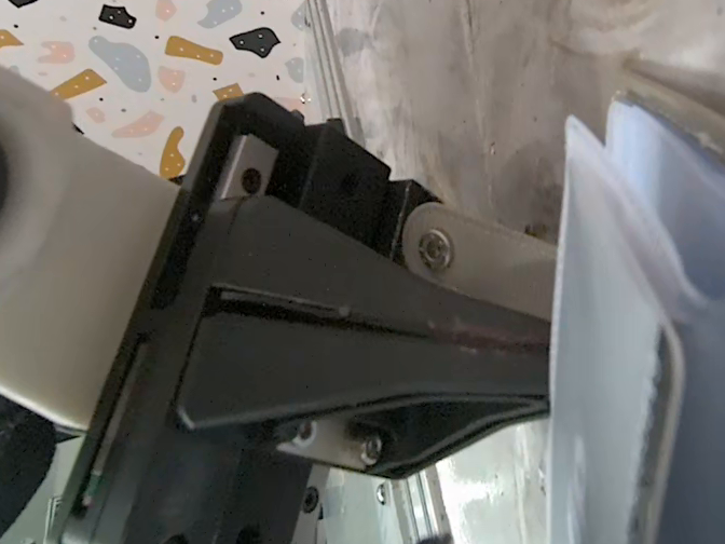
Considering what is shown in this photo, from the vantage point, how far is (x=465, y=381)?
127 millimetres

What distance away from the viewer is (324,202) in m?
0.186

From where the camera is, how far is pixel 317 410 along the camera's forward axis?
13.8 cm

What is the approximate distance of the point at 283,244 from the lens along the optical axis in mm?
151

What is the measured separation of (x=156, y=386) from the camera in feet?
0.502

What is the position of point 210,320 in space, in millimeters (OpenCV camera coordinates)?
(-27, 7, 151)

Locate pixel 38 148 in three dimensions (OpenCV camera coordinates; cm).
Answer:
(-4.7, -1.9, 12.2)

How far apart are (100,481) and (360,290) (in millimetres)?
58

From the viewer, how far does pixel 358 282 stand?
0.141 m

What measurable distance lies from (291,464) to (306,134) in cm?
7.1

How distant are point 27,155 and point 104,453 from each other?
0.061 m

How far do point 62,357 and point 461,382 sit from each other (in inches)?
3.01

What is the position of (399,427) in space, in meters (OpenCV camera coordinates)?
(0.010, 0.032, 0.170)

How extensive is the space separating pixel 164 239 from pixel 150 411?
0.122 feet

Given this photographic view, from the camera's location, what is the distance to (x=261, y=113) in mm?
180

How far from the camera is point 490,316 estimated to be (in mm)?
129

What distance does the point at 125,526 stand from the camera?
14.6cm
